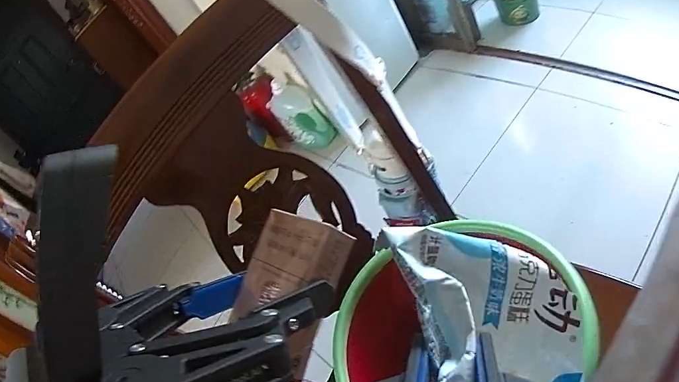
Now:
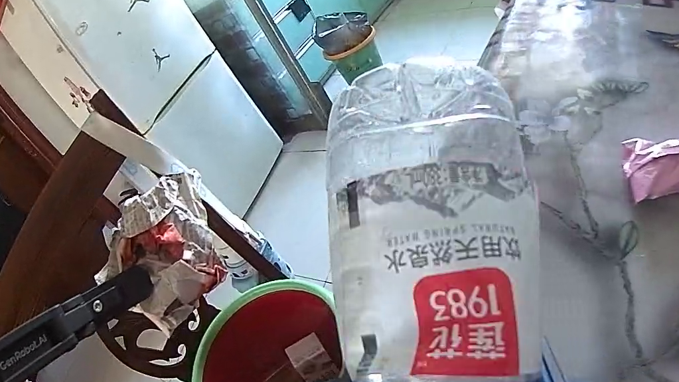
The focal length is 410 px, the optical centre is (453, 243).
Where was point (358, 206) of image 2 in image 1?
moved
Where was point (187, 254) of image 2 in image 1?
moved
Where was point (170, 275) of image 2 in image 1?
moved
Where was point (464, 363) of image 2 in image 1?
moved
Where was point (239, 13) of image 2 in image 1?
out of view
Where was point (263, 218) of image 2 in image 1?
hidden
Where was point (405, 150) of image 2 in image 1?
out of view
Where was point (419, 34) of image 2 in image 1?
out of view
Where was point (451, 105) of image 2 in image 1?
out of view
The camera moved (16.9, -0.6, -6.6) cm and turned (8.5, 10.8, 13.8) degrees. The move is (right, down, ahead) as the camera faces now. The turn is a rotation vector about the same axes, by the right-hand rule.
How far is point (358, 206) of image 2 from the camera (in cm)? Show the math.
Same point in image 1: it moved, so can't triangulate
Estimated depth ≈ 9.7 cm
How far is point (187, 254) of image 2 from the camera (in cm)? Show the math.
Same point in image 1: it moved, so can't triangulate
Estimated depth ≈ 18.4 cm
